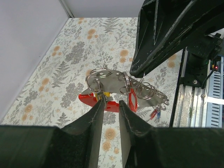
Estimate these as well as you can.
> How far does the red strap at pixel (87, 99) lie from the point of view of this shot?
183 mm.
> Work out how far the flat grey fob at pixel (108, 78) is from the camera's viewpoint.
151 mm.
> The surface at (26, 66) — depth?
712 mm.
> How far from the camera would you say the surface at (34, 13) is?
700 mm.
